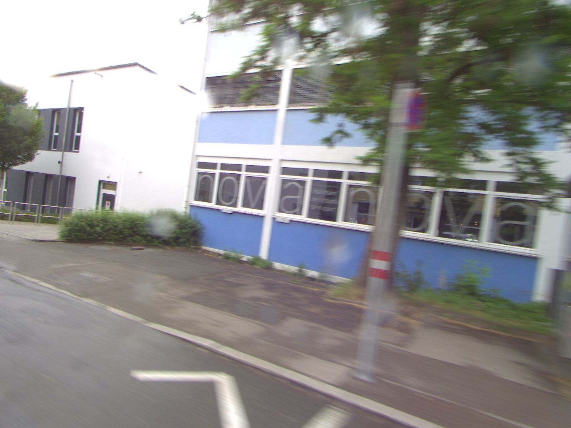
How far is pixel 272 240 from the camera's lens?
505 inches

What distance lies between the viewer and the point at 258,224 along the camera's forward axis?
1317cm

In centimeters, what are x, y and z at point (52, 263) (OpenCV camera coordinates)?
(-502, 102, 735)

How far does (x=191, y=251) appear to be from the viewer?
43.6 ft

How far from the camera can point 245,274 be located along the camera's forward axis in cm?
843

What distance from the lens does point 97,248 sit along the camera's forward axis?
9.83 m

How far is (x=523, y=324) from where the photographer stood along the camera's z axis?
6.80 meters

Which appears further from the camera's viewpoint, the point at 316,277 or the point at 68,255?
the point at 316,277

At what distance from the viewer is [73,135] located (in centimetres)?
2164

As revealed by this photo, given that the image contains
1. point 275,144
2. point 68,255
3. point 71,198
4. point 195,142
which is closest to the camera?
point 68,255

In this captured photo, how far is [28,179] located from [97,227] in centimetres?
1796

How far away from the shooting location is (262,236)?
42.9 feet

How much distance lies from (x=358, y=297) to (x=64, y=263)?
621cm

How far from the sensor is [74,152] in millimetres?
21660

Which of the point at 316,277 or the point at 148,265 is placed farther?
the point at 316,277

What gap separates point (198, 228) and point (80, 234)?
4.66 metres

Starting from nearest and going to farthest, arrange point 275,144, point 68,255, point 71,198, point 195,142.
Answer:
point 68,255
point 275,144
point 195,142
point 71,198

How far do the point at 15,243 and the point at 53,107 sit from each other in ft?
57.3

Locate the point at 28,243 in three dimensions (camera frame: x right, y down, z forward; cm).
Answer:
(-704, 76, 931)

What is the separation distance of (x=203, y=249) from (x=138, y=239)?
2.73 m

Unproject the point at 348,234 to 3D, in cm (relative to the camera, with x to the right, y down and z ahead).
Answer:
(203, 66, 1148)

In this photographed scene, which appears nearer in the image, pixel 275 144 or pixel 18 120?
pixel 275 144

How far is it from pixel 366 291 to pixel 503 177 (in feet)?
18.6
